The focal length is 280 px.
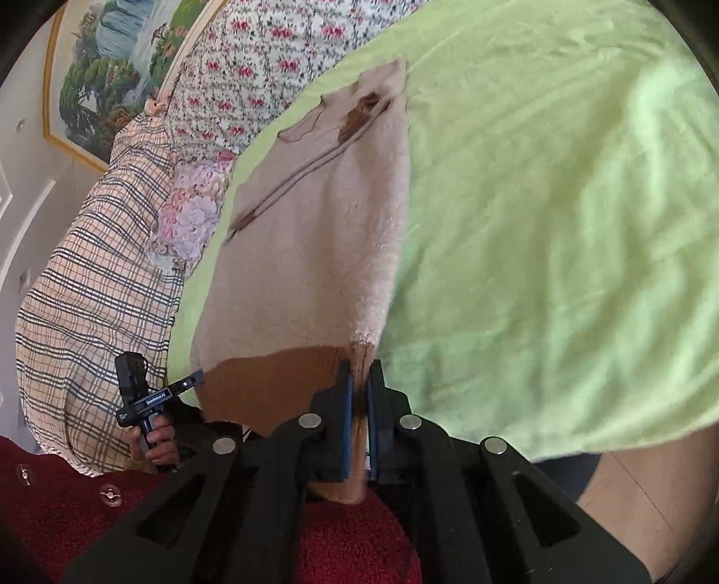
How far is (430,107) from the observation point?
21.7cm

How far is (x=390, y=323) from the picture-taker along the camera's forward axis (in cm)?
14.1

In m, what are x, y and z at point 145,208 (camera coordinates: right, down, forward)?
(-0.705, -0.295, 0.695)

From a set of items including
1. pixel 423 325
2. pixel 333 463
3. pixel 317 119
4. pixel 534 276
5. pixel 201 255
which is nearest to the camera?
pixel 333 463

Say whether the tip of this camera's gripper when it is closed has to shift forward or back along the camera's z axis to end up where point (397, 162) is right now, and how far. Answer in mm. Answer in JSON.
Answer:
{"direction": "forward", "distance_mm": 73}

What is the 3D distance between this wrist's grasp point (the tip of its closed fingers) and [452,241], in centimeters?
8.1

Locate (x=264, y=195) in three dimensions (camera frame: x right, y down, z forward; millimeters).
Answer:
(-160, -179, 446)

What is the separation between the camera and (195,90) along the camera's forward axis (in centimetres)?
52.7

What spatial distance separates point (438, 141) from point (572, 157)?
110 millimetres

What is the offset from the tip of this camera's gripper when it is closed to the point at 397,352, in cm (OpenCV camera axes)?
(1.9, -0.9, 0.0)

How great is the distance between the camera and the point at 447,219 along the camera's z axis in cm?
14.3

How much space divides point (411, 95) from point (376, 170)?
0.156 metres

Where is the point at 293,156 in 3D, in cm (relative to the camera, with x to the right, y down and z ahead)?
(-11.1, -25.1, 44.0)

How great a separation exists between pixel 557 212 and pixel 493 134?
8.1 cm

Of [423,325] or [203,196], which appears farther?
[203,196]

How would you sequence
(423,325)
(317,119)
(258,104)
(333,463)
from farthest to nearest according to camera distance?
(258,104)
(317,119)
(423,325)
(333,463)

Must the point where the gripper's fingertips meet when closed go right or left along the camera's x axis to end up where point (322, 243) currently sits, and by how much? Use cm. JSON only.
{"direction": "left", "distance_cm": 3.1}

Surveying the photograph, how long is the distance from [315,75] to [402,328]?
681 mm

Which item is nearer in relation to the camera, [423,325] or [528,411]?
[528,411]

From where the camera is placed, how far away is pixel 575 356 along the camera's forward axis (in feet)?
0.241

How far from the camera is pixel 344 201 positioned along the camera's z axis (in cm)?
24.7

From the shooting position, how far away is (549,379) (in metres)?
0.079

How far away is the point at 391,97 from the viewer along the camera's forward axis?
10.99 inches

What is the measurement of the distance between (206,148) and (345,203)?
80.6cm

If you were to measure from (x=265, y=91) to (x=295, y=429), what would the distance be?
774mm

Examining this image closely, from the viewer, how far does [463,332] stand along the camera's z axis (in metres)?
0.110

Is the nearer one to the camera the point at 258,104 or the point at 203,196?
the point at 258,104
